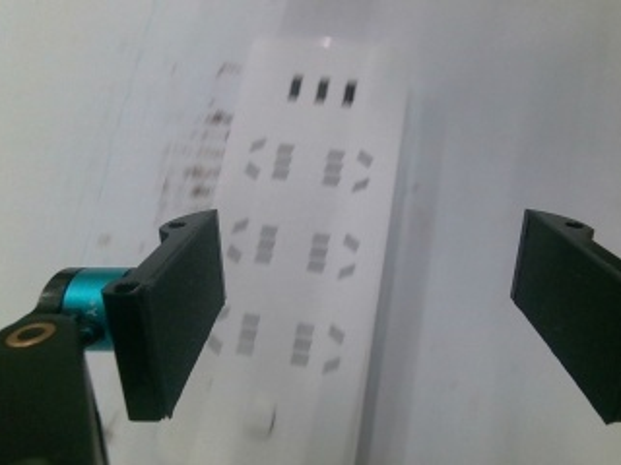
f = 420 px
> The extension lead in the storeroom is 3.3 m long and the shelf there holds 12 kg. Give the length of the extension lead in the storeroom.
3.3 m
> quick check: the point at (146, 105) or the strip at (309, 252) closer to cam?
The strip at (309, 252).
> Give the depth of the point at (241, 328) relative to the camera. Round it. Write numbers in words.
Nineteen centimetres.
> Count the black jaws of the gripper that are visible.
Two jaws.
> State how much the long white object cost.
I can't tell its price from the photo.
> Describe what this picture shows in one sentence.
A long white object with grey markings lies on a pale, smudged surface between the black jaws of a gripper.
